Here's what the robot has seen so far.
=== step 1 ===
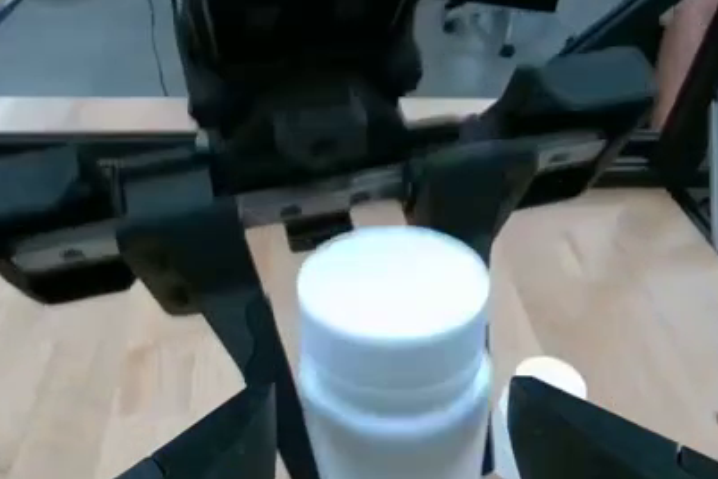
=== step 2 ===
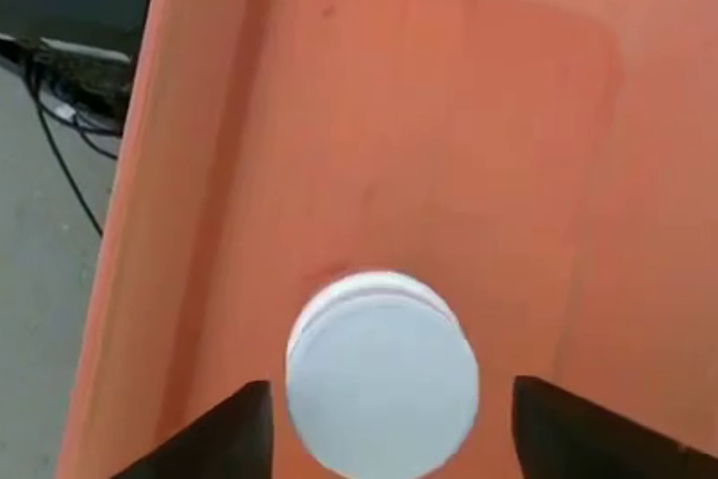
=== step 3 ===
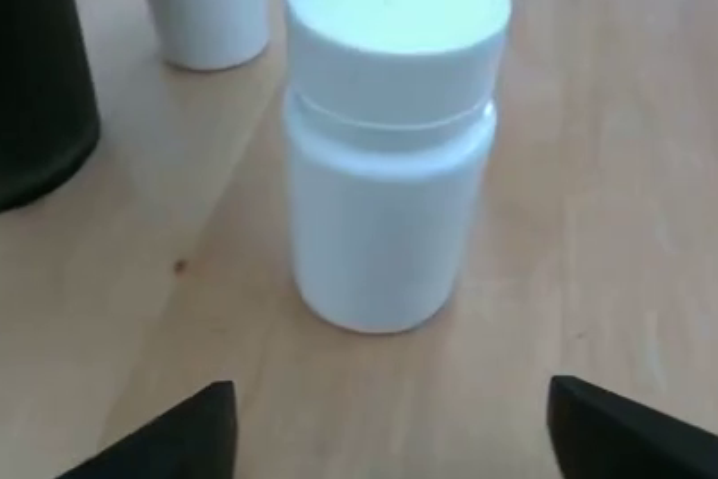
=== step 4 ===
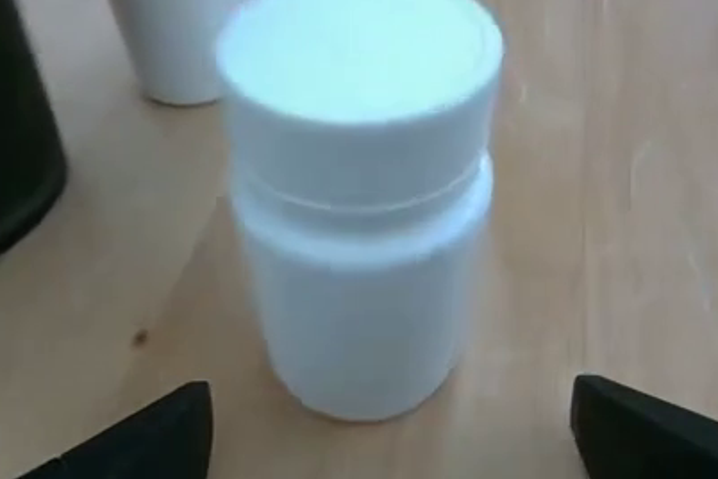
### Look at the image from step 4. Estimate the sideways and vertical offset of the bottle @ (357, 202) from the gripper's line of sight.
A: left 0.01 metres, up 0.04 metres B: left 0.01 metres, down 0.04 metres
A

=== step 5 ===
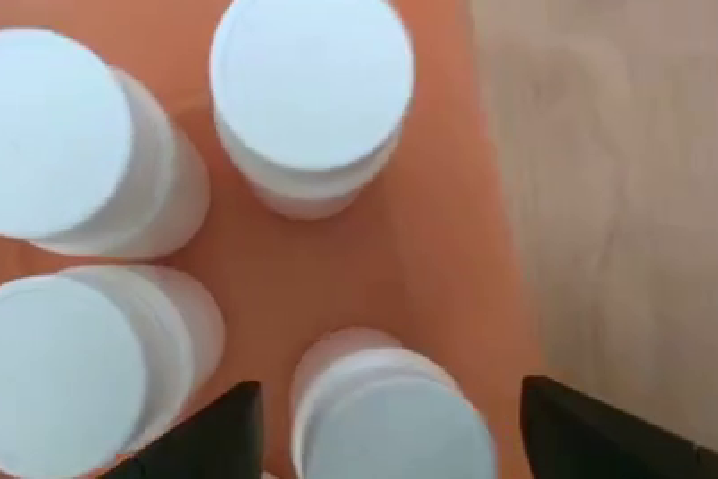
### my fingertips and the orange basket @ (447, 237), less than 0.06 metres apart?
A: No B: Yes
A

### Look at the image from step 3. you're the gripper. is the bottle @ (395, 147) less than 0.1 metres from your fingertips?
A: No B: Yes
B

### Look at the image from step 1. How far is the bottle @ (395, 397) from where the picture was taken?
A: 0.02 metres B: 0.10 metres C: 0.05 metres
B

